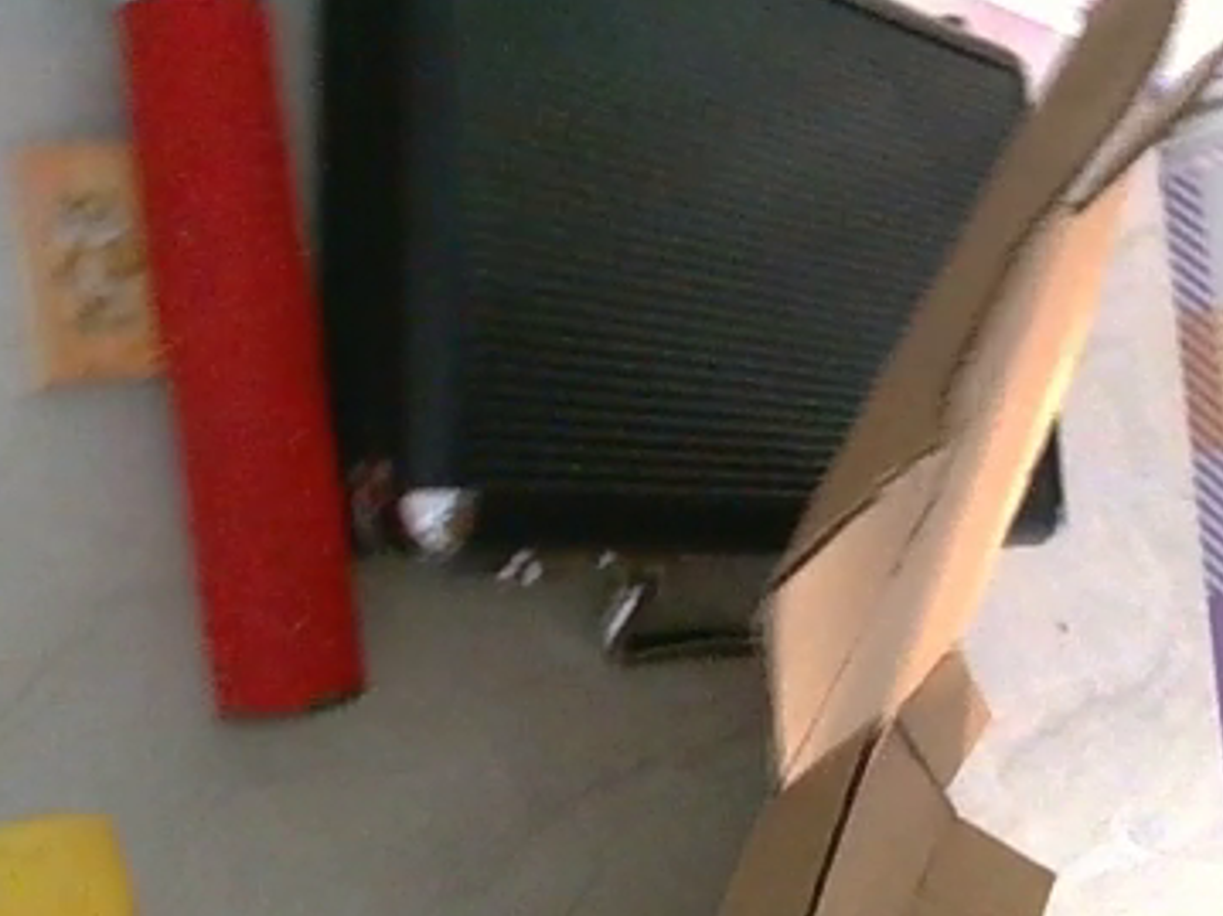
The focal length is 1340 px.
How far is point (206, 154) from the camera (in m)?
0.335
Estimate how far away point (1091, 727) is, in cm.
63.7
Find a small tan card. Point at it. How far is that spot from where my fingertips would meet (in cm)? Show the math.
Where the fingertips would meet: pixel (697, 888), depth ≈ 9.3 cm
Small tan card: pixel (76, 260), depth ≈ 33.2 cm
Ahead = object depth - fingertip depth = 33.2 - 9.3 = 23.9 cm
Right of the fingertips ≈ -15.3 cm
Down from the fingertips ≈ -6.6 cm
Distance = sqrt(ahead^2 + right^2 + down^2) = sqrt(23.9^2 + (-15.3)^2 + (-6.6)^2) = 29.1 cm
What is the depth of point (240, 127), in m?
0.339
